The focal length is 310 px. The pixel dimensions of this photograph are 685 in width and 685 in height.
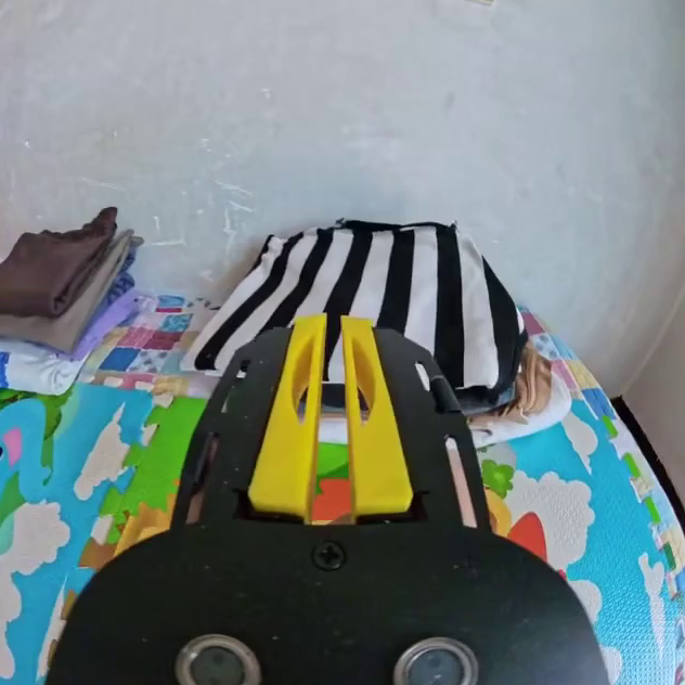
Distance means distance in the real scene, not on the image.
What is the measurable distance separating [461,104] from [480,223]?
31.0 cm

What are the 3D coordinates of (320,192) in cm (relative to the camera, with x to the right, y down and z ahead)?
(-5.2, -36.0, 68.0)

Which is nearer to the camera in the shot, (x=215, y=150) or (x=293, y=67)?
(x=293, y=67)

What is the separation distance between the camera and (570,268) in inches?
32.09

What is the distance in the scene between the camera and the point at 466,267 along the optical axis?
20.99 inches

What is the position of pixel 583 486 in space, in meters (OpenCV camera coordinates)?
(0.400, 0.243, 0.386)

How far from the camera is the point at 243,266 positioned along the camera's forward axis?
2.623 ft

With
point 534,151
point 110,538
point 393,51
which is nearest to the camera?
point 110,538

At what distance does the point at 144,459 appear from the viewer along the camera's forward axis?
44.6 cm

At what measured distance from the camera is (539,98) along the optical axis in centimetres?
51.3

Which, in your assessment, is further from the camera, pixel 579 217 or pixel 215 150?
pixel 579 217

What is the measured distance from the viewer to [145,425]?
0.50m

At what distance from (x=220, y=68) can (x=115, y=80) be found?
298 mm

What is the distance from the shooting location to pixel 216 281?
2.723 ft

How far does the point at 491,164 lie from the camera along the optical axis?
0.63m

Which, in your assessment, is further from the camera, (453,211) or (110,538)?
(453,211)

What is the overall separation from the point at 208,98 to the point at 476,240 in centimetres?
76.5

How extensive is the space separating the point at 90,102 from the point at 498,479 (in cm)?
123.3

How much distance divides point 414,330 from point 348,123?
1.622ft

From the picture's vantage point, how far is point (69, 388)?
0.55 m

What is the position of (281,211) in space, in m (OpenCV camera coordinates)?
(-0.152, -0.324, 0.710)

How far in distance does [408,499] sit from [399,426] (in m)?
0.02

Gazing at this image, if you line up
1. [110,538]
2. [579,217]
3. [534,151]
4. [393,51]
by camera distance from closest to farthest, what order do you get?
[110,538] < [393,51] < [534,151] < [579,217]
